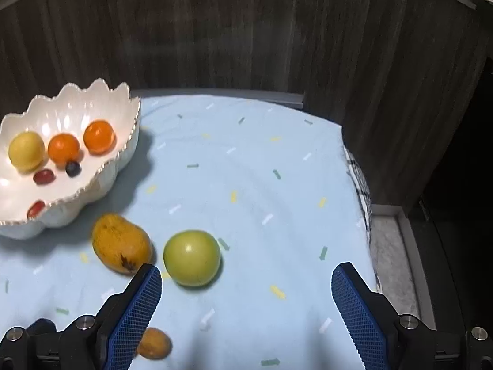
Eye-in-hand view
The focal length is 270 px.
Judging by the image, how wide do you think the green round fruit at (191, 252) is, in millimeters? Reply in plain English.
Around 46 millimetres across.
Is the green round fruit at (191, 252) or is the light blue cloth at (292, 220) the farther one from the camera? Reply in plain English.
Probably the light blue cloth.
